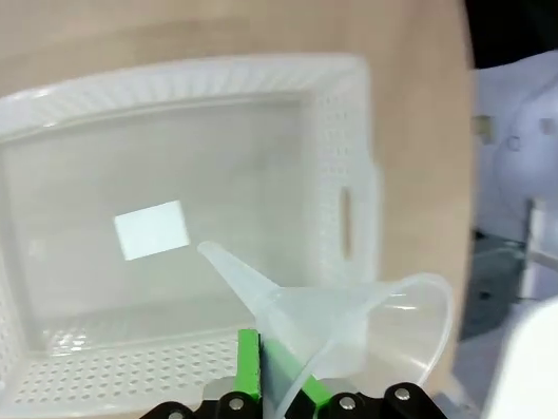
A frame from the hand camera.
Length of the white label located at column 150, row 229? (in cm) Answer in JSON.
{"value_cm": 5.3}
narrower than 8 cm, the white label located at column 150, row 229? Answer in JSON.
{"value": true}
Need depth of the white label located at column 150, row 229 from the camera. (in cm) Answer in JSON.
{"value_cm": 28.6}
